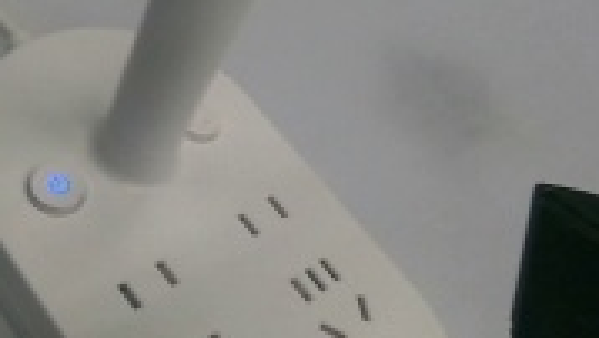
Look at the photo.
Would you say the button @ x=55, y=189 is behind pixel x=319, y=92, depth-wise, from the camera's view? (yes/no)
no
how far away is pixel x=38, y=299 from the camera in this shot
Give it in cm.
Looks like 17.2 cm.
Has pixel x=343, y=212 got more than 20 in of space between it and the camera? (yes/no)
no
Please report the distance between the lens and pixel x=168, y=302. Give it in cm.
It's about 18.6 cm away.
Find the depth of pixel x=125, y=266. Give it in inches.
It's roughly 7.3 in from the lens.
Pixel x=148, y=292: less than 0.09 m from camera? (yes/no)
no
